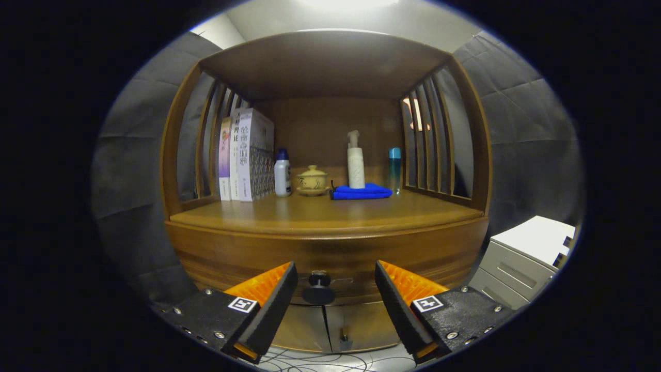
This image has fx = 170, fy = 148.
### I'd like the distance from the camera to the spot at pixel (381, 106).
I'd estimate 498 mm.

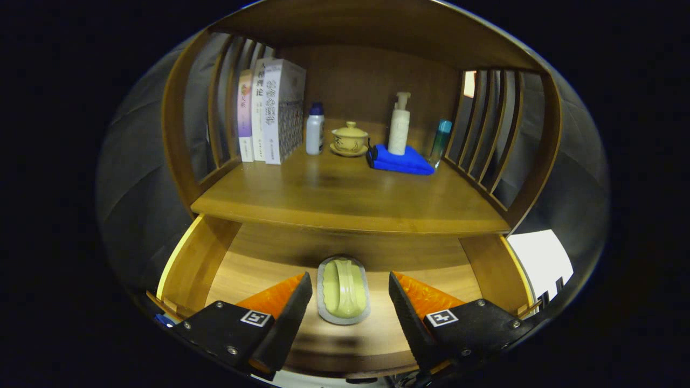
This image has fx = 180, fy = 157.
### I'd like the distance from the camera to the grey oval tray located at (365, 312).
I'd estimate 196 mm.

